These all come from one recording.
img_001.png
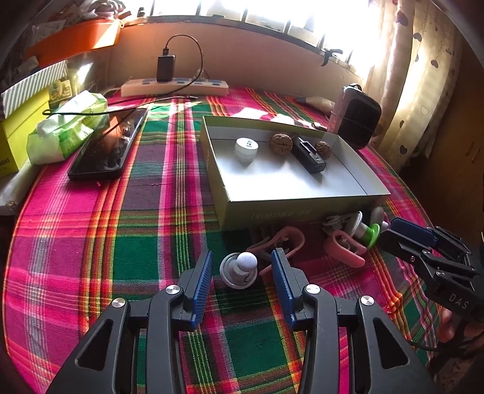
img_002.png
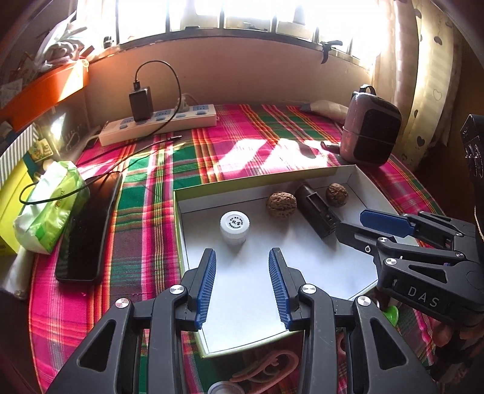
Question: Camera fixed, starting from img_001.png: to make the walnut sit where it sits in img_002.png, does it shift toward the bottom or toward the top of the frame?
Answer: toward the bottom

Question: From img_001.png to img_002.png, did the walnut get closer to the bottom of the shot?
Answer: yes

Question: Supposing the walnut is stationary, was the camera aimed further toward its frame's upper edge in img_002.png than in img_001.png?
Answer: yes

